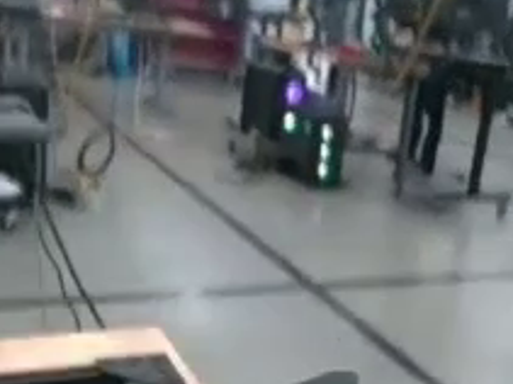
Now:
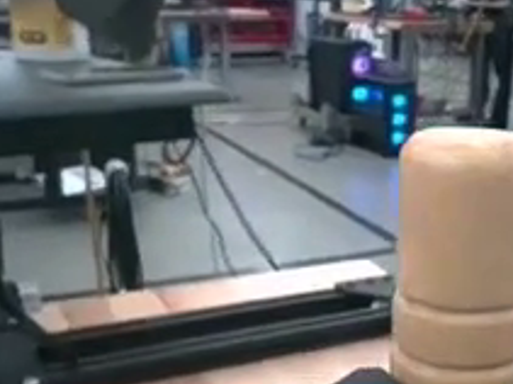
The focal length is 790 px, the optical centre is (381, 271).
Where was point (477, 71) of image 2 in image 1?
[409, 113]
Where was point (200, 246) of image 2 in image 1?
[98, 265]
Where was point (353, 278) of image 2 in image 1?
[121, 354]
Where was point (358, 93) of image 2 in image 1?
[288, 122]
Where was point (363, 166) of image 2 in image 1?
[284, 195]
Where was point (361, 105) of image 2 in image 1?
[289, 135]
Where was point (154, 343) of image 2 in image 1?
out of view
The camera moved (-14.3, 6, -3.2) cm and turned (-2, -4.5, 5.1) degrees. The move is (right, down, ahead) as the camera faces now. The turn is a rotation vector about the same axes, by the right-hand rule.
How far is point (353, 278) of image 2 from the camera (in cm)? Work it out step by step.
Same point in image 1: (121, 354)
Lens distortion: small
Corrected for the turn = (121, 354) rotated by (2, 4.5, -5.1) degrees = (196, 344)
Shift in x = 196 - 353 = -157 px
Pixels from centre = 196 - 381 = -185 px
Depth = (focal length · move right - pixels from centre · move ahead) / shift = (790 · (-14.3) - (-185) · (-3.2)) / (-157) = (-11297 - 592) / (-157) = -11889 / (-157) = 75.7 cm
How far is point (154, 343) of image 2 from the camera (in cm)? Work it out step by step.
Same point in image 1: out of view, so can't triangulate
Estimated depth ≈ 62.2 cm
